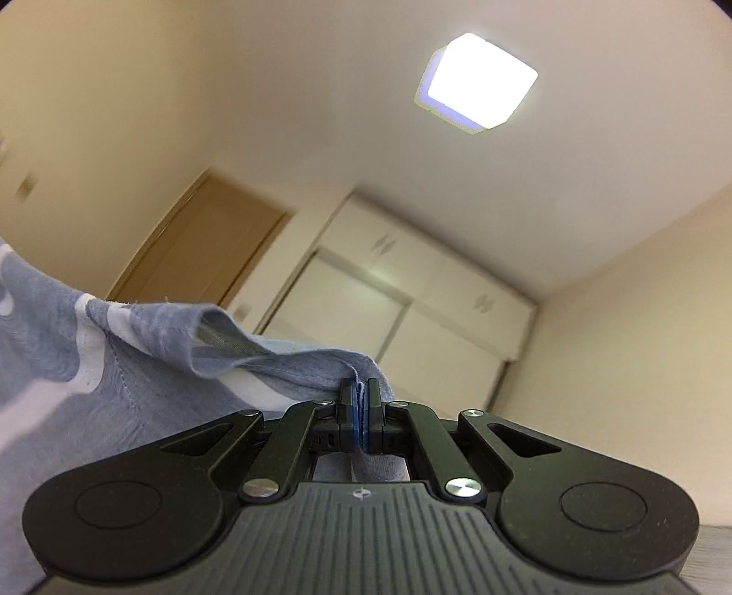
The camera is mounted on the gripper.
Find the depth of point column 294, row 331. Measure in metres. Use a full sentence.
=> Looking through the camera, point column 294, row 331 is about 2.35 m away.
Depth estimate for point column 175, row 92, please. Measure in metres. Use a full sentence.
=> Point column 175, row 92 has a depth from the camera of 1.59 m.
Looking at this photo, what's the depth of point column 583, row 291 in metres? Use a full sentence.
=> Point column 583, row 291 lies at roughly 2.11 m from the camera.
Estimate how far point column 477, row 170 lies from point column 175, row 92 in the physical scene. Measure in metres. Use a full sentence.
=> The actual distance between point column 175, row 92 and point column 477, row 170 is close to 2.03 m.
Which is farther away in this picture, point column 634, row 359 or point column 504, row 405? Use a full sentence.
=> Of the two, point column 634, row 359 and point column 504, row 405, the farther is point column 504, row 405.
Let me know the depth of point column 309, row 257. Measure in metres. Use a full sentence.
=> The distance from the camera to point column 309, row 257 comes out to 2.50 m.
